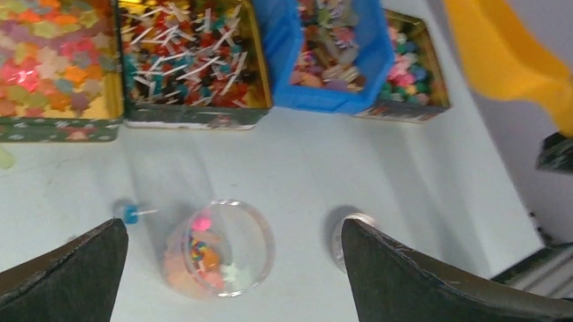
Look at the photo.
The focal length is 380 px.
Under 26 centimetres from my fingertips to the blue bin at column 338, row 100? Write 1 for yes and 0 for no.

0

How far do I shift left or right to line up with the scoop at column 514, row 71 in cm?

18.7 centimetres to the right

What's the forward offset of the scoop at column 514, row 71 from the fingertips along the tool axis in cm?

13.2 centimetres

